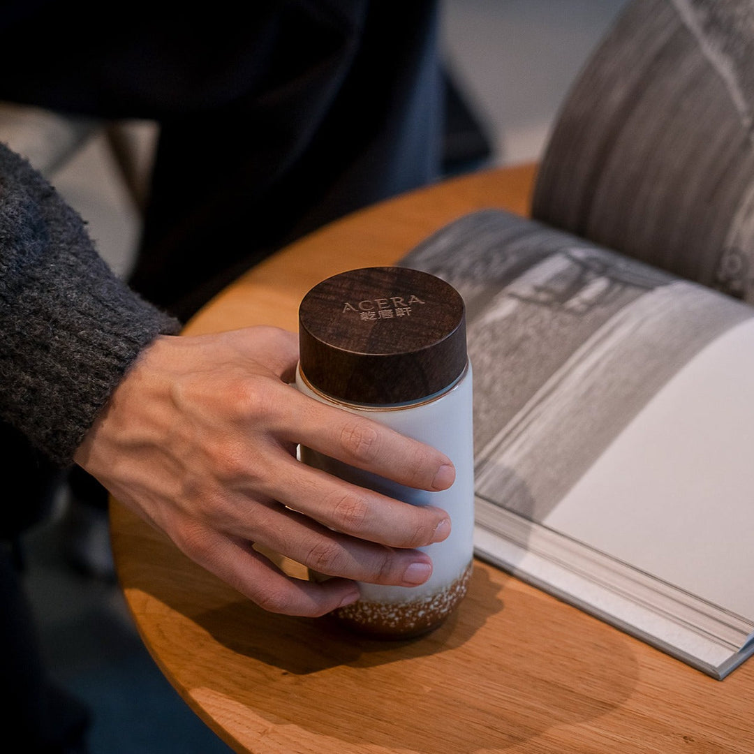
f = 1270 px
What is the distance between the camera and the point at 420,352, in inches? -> ~20.2 inches.
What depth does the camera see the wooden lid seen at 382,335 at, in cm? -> ~52.0 centimeters.
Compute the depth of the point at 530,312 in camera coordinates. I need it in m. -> ~0.719 meters.
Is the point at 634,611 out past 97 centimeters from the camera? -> No.
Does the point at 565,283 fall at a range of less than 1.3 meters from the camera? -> Yes.
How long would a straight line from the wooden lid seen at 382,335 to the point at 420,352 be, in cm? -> ~1.9 centimeters.
